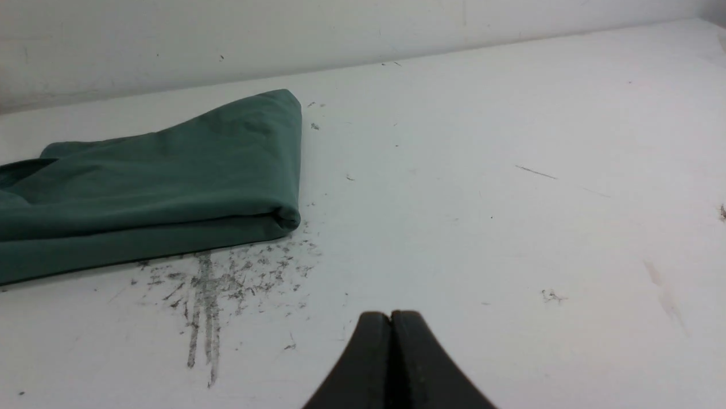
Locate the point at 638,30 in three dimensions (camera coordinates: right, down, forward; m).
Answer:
(0.421, -0.266, 0.796)

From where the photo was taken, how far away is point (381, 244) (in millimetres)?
422

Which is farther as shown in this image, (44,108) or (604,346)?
(44,108)

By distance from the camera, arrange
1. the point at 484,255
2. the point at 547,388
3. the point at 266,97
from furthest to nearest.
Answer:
the point at 266,97
the point at 484,255
the point at 547,388

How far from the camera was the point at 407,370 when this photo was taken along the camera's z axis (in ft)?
0.29

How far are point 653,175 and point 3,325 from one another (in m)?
0.55

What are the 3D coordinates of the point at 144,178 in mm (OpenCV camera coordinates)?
(-215, -26, 520)

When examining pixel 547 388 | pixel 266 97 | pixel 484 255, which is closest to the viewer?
pixel 547 388

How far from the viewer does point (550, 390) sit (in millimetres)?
298

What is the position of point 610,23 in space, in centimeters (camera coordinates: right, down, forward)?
(39.9, -29.2, 84.1)

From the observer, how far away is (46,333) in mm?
372

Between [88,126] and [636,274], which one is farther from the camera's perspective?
[88,126]

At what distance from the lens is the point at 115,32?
761 mm

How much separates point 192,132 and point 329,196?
0.20 meters

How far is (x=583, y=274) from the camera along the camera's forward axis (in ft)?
1.23

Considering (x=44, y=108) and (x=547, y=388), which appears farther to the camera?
(x=44, y=108)

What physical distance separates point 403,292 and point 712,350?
0.639ft

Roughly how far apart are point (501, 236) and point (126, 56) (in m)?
0.64

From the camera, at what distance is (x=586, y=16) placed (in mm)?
833

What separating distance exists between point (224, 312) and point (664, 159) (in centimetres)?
41.7

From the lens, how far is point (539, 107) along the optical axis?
2.015ft

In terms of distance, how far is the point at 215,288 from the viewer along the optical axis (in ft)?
1.29

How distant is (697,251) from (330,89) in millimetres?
493
